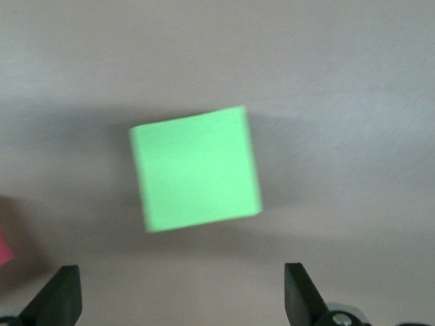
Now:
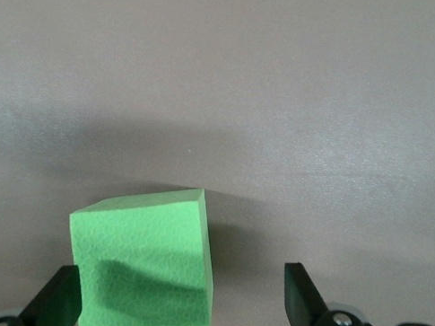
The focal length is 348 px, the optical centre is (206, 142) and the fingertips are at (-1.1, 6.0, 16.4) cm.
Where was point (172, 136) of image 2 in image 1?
[205, 64]
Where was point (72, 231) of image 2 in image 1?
[136, 142]
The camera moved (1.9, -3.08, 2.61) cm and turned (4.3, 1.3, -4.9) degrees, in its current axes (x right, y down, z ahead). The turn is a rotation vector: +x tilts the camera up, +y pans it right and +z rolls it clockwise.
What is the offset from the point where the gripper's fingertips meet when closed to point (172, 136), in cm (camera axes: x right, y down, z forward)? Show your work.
Same point in image 1: (205, 64)
Lens distortion: small
Corrected for the turn = (205, 64) rotated by (-4.3, -1.3, 4.9) degrees = (203, 91)
Parallax in y = 91 - 136 = -45 px
Pixels from centre = 91 - 142 = -51 px
Depth = (focal length * move down - pixels from centre * move ahead) / parallax = (348 * (-3.08) - (-51) * 2.61) / (-45) = (-1071.84 - (-133.11)) / (-45) = -938.73 / (-45) = 20.9 cm
Right of the camera = (x - centre x) * depth / focal length = (172 - 206) * 20.9 / 348 = -2.0 cm
Down from the camera = (y - centre y) * depth / focal length = (136 - 142) * 20.9 / 348 = -0.4 cm
From the fingertips = (right, down, depth) - fingertips = (-2.0, -0.4, 20.9) - (-1.1, 6.0, 16.4) = (-0.9, -6.4, 4.5) cm
Would the fingertips close on that exact spot? no
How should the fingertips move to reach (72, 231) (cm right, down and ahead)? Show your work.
Same point in image 1: (136, 142)
Lens distortion: small
Corrected for the turn = (136, 142) rotated by (-4.3, -1.3, 4.9) degrees = (127, 162)
Parallax in y = 162 - 231 = -69 px
Pixels from centre = 162 - 142 = 20 px
Depth = (focal length * move down - pixels from centre * move ahead) / parallax = (348 * (-3.08) - 20 * 2.61) / (-69) = (-1071.84 - 52.2) / (-69) = -1124.04 / (-69) = 16.3 cm
Right of the camera = (x - centre x) * depth / focal length = (72 - 206) * 16.3 / 348 = -6.3 cm
Down from the camera = (y - centre y) * depth / focal length = (231 - 142) * 16.3 / 348 = 4.2 cm
From the fingertips = (right, down, depth) - fingertips = (-6.3, 4.2, 16.3) - (-1.1, 6.0, 16.4) = (-5.2, -1.8, -0.1) cm
Would the fingertips close on that exact spot? no
